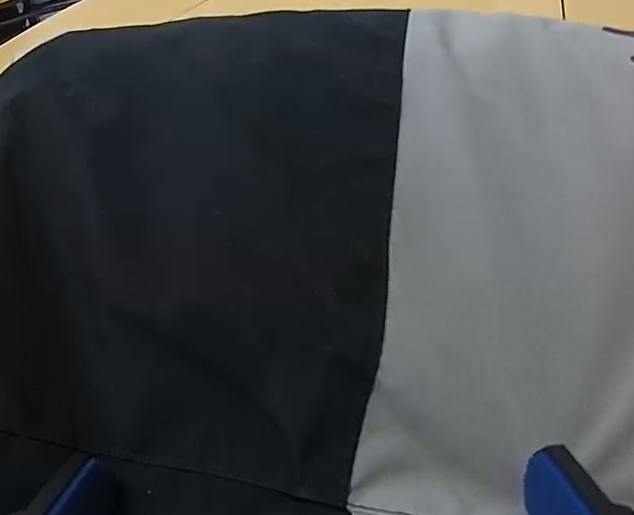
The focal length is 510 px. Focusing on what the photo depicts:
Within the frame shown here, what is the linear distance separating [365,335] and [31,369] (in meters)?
0.091

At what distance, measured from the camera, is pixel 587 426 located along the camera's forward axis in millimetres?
106

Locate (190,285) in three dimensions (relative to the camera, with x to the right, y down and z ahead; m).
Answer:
(-0.032, 0.007, 0.127)

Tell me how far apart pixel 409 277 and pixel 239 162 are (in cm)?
5.6

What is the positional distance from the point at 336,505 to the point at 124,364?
0.064 m

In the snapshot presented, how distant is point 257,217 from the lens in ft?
0.435

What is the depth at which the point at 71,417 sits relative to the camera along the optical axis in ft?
0.391

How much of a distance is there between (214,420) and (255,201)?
58 millimetres

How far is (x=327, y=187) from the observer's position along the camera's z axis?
135mm

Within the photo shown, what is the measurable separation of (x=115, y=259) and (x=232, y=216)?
3.4cm

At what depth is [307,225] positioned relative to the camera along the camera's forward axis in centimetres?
13.2

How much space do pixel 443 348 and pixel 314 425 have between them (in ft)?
0.118

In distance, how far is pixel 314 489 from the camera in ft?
0.363

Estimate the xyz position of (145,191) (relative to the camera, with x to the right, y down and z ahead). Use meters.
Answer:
(-0.048, -0.019, 0.137)

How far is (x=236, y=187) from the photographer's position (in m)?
0.136

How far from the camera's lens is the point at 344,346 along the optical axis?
12.2 cm

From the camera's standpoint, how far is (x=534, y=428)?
109mm

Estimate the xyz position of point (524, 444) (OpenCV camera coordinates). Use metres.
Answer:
(0.049, 0.043, 0.108)
